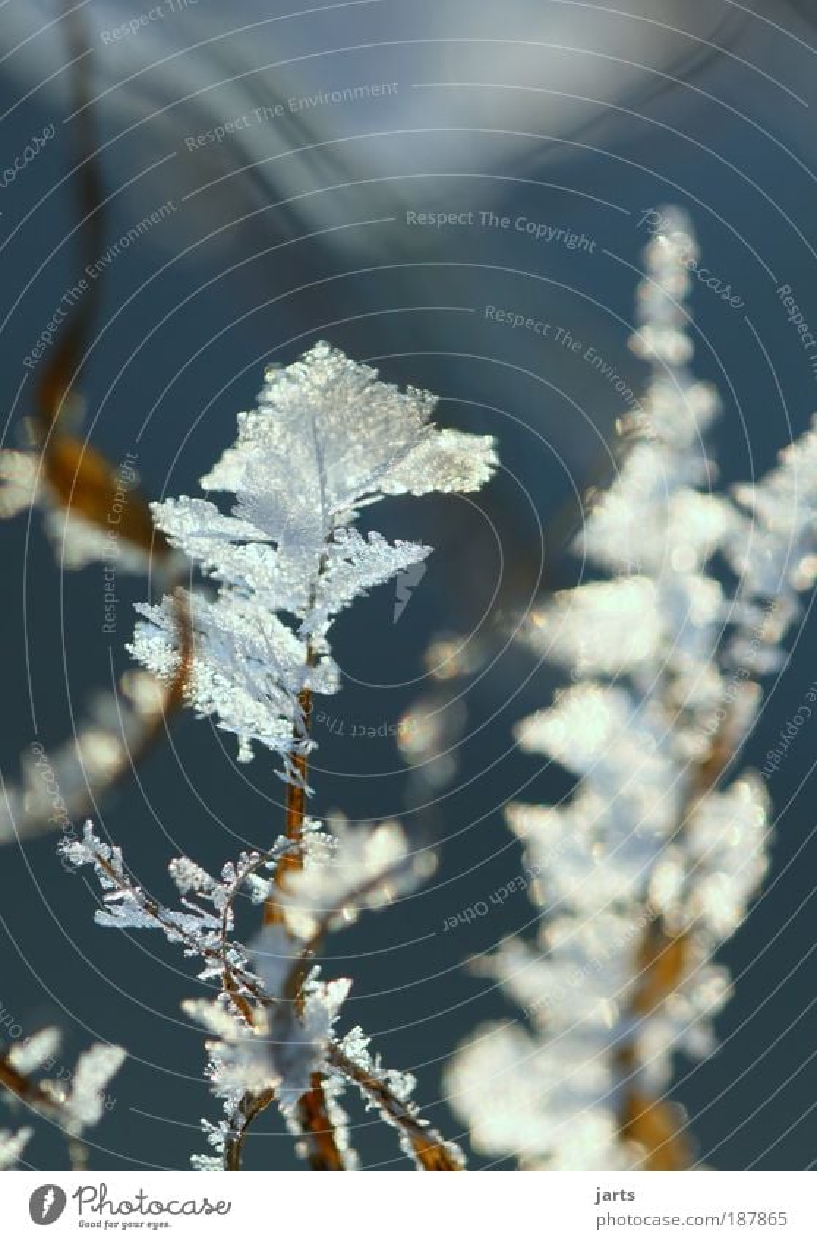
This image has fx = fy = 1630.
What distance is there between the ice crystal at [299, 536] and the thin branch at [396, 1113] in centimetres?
3.9
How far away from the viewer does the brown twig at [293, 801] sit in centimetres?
11.3
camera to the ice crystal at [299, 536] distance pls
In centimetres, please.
10.6
